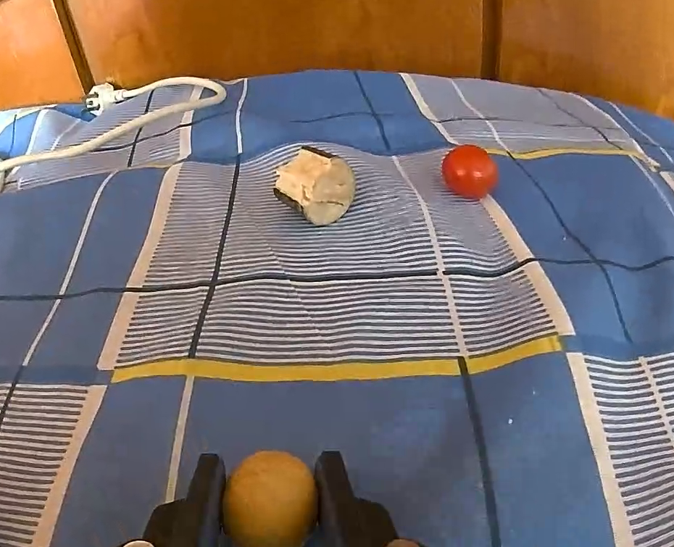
depth of the point at (379, 526)
Round it. Reply in plain English. Answer: 0.08m, roughly.
how about the point at (397, 39), is it farther than 0.2m from the camera
Reply YES or NO. Answer: YES
quick q: the point at (213, 389) farther from cam than the tan ball located at (270, 514)? Reply YES or NO. Answer: YES
